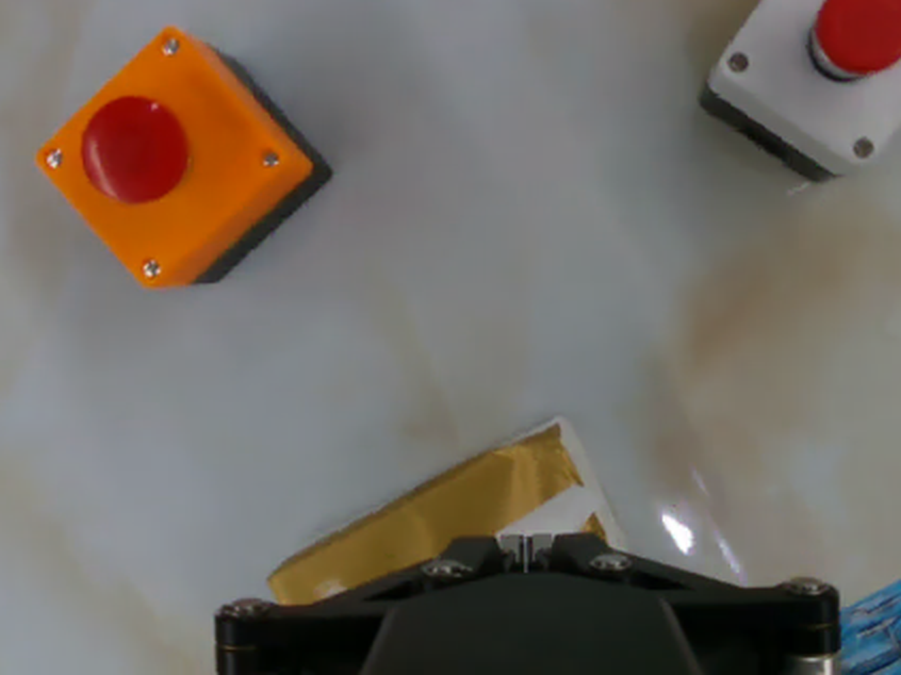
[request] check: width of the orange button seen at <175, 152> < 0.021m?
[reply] no
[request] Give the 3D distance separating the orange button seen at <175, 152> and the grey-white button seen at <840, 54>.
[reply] roughly 0.246m
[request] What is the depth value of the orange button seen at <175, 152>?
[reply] roughly 0.363m
